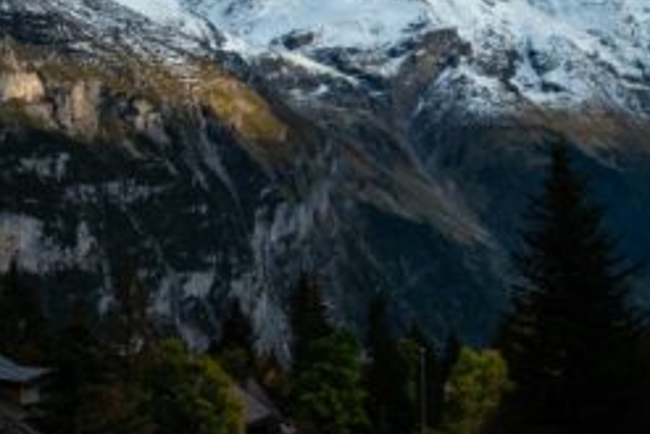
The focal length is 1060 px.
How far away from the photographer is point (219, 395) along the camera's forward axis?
72.0m

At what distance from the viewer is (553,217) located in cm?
3328

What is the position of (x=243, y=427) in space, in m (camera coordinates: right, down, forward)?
(-5.96, 15.25, 75.84)

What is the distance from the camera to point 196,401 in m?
70.8

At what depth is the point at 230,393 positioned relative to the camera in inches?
2884

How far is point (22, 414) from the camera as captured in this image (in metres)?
38.5

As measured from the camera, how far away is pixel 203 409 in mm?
70793

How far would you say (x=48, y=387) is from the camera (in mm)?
37793

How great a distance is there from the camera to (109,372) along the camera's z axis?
44.7 meters

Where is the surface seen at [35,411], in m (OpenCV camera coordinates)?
(-10.54, 7.10, 37.56)

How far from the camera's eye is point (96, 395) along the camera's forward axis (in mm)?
36824

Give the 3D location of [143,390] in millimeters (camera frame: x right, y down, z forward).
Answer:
(-12018, 11480, 68690)
